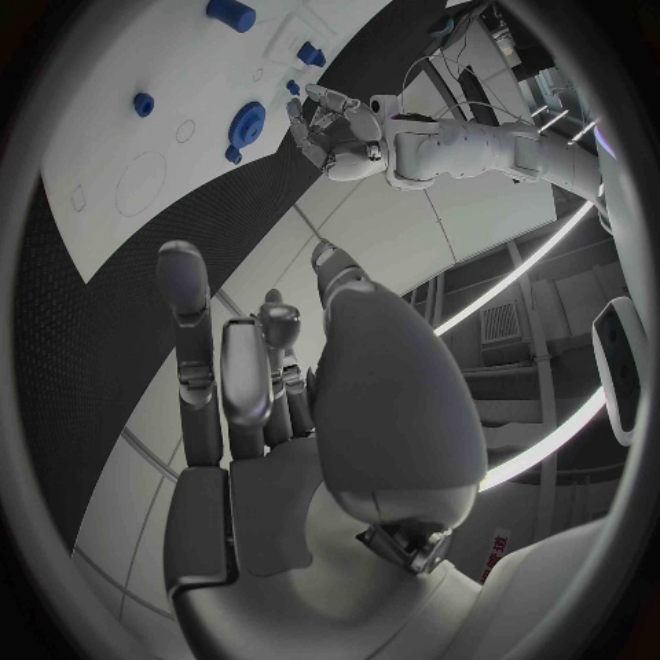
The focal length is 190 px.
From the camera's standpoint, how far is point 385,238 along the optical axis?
4.511 ft

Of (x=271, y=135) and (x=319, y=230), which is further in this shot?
(x=319, y=230)

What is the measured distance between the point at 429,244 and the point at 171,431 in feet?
7.421

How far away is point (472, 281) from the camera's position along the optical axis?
280.0 cm

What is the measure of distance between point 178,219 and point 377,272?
58.59 inches

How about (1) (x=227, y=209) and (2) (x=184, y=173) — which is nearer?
(2) (x=184, y=173)

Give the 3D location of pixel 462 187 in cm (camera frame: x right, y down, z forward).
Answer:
(101.8, -83.1, 100.4)

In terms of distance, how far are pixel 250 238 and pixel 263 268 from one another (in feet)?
1.779

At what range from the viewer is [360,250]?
1467 millimetres

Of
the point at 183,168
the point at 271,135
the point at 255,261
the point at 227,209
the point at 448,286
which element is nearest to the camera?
the point at 183,168

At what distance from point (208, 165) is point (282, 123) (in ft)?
0.538

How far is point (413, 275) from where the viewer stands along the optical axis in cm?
146.9

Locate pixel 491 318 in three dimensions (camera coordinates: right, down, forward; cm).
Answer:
(230.8, -9.7, 196.7)

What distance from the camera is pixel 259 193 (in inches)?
18.14

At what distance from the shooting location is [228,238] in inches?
19.37

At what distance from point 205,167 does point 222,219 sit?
0.200m

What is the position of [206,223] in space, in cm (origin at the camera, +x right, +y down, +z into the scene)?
(-24.5, -17.2, 31.3)

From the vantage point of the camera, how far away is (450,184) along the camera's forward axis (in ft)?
3.389

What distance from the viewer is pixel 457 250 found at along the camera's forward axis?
1261 millimetres

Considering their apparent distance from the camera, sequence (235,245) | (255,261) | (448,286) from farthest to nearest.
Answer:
(448,286), (255,261), (235,245)

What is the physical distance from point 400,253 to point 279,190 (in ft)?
3.697

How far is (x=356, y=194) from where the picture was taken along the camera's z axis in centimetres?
127.8

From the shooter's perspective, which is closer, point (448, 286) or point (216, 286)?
point (216, 286)
